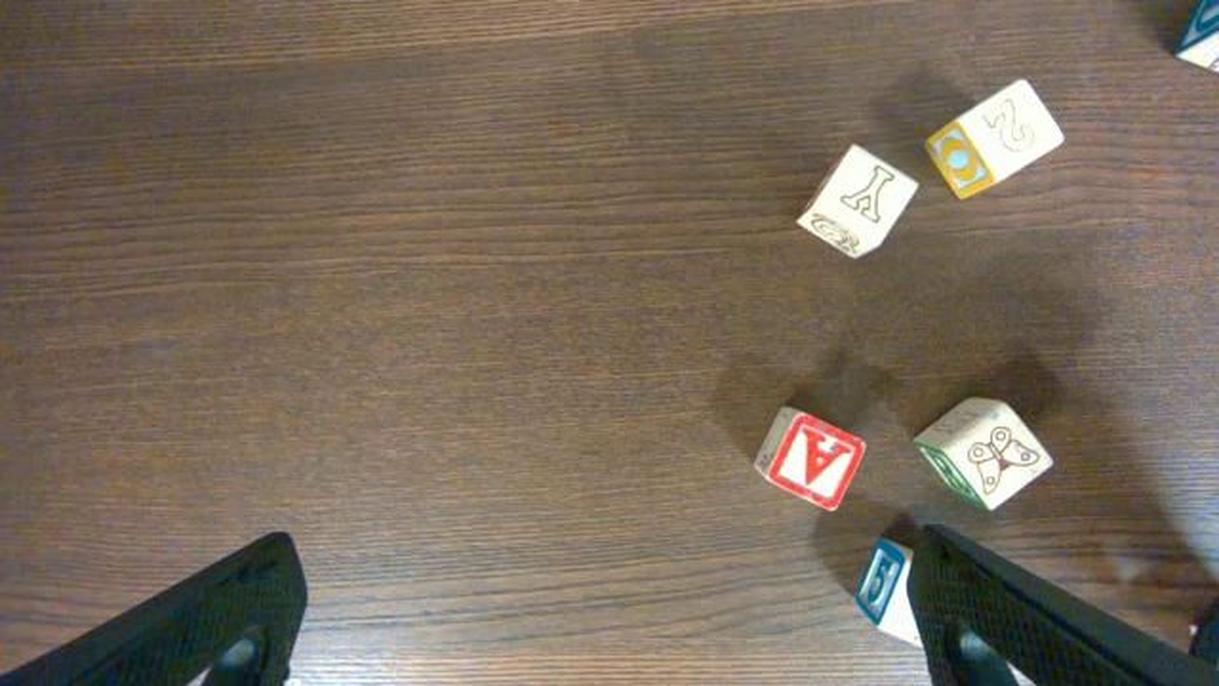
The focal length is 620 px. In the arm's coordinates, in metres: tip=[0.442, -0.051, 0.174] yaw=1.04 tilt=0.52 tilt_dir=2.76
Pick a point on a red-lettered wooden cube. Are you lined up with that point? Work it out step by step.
Red-lettered wooden cube: pixel (810, 456)
Going straight down, the gripper lands at: (641, 446)
Error right in the image ≈ 0.066 m
Error up in the image ≈ 0.000 m
Image right, in the arm's axes = (cos(yaw), sin(yaw)) = (cos(1.04), sin(1.04)) = (0.506, 0.862)
Image up, in the arm's axes = (-sin(yaw), cos(yaw)) = (-0.862, 0.506)
Move = error right × image right + error up × image up = 0.066 × (0.506, 0.862) + 0.000 × (-0.862, 0.506) = (0.033, 0.057) m
New position = tip + move = (0.442, -0.051) + (0.033, 0.057) = (0.475, 0.006) m
Distance to move = √(0.033² + 0.057²) = 0.066 m
Lined up (within 0.02 m)? 0.066 ≥ 0.02, so no
